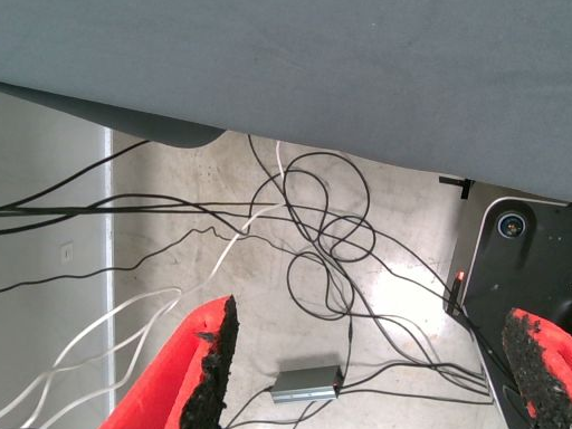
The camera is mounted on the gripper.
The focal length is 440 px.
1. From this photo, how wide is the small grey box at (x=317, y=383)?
roughly 0.099 meters
